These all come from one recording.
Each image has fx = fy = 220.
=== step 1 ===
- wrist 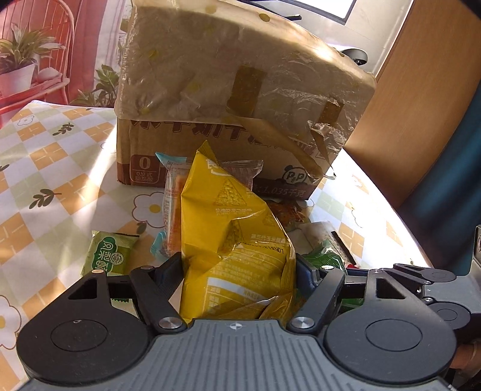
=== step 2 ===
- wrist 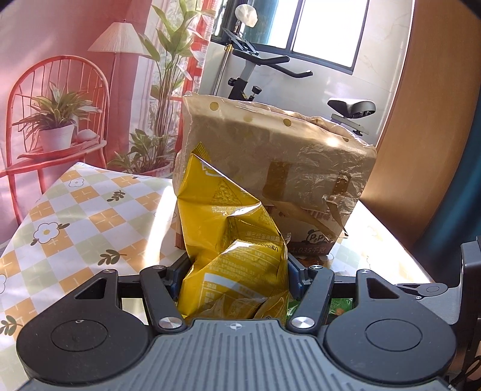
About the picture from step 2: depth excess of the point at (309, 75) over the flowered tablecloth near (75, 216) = 0.804 metres
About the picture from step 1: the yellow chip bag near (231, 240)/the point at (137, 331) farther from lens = the yellow chip bag near (231, 240)
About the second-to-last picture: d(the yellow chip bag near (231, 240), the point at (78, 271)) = 0.163 metres
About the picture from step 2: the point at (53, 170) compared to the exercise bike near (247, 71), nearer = the point at (53, 170)
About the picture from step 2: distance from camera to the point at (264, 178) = 0.289 metres
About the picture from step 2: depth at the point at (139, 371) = 0.039 metres
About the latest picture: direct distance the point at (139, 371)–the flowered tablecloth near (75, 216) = 0.408 metres
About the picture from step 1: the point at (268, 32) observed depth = 0.155 metres
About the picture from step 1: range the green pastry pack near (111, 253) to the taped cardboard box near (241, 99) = 0.192 metres
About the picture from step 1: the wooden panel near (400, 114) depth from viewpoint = 0.489 metres
